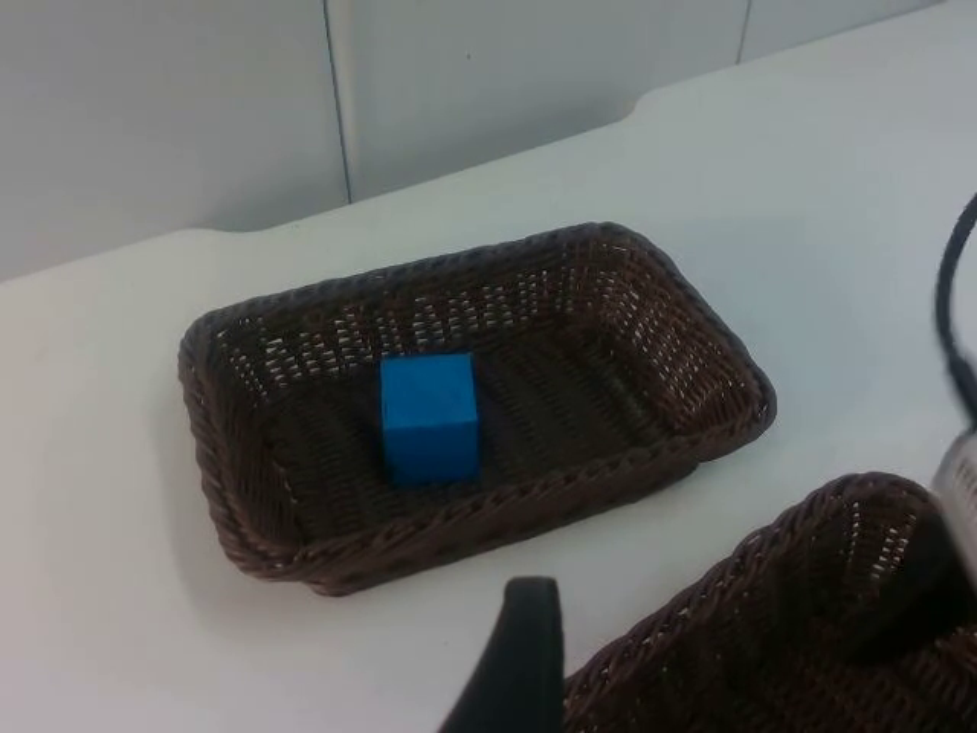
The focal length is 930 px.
Give the depth of the blue cube @ (x=429, y=417) relative to the camera. Round it.
48 cm

What gripper opening do I need for the blue cube @ (x=429, y=417)? Round it.
5 cm

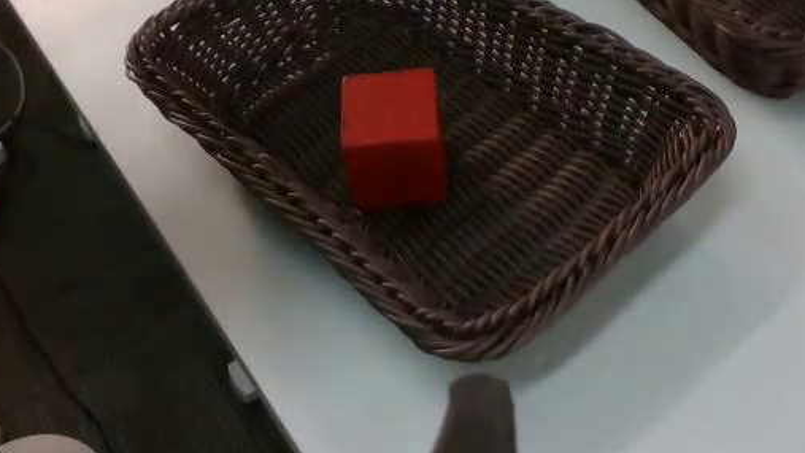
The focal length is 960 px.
Give the depth of the red cube @ (x=394, y=139) relative to the camera. Round it.
47 cm

What gripper opening do I need for the red cube @ (x=394, y=139)? Round it.
5 cm

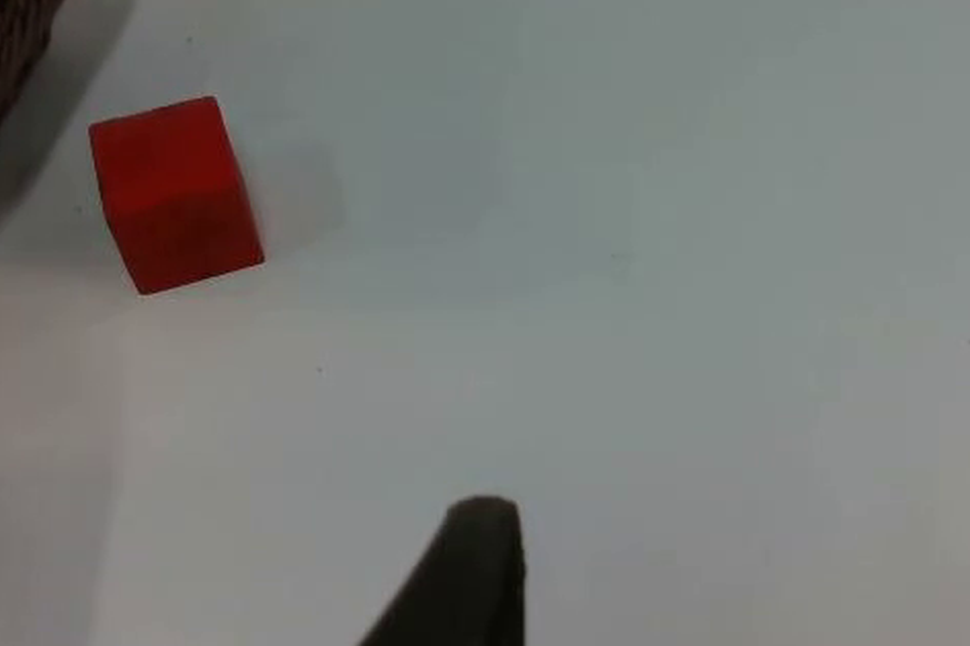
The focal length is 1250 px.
Give the depth of the red cube @ (x=177, y=193) relative to the camera. Round it.
46 cm

